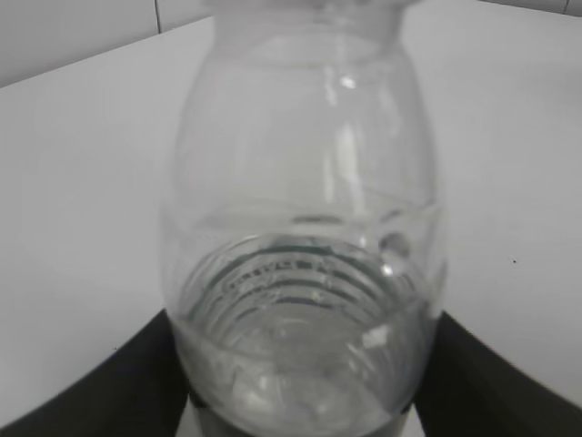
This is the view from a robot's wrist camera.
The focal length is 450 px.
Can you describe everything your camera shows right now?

A clear, see-through bottle fills the middle of the view, with ring-like ridges visible in its lower part. Dark gripper fingers appear on either side of it at the bottom of the image. Behind it is a plain, pale surface with a few tiny dark specks.

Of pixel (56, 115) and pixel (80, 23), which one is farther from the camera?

Pixel (80, 23).

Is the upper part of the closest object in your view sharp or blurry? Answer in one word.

Blurry

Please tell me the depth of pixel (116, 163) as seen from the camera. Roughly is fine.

Approximately 30 centimetres.

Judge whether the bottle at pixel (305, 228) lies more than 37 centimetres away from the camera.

No.

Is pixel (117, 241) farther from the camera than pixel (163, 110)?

No.

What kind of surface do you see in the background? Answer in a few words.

A plain, whitish, smooth surface

